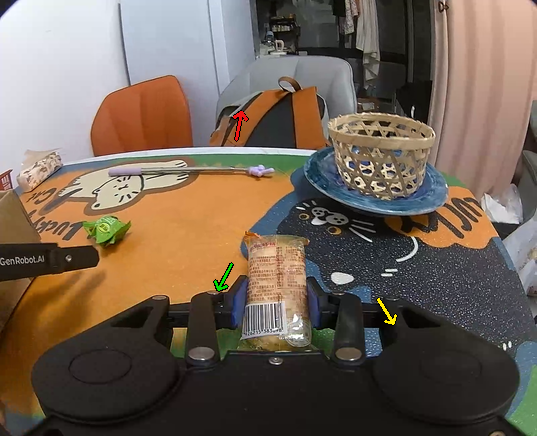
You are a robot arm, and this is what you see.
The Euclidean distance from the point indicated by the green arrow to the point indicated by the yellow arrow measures 138 millimeters.
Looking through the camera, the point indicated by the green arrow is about 181 millimeters away.
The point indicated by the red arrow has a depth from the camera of 667 millimeters.
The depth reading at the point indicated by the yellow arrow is 70 millimeters.
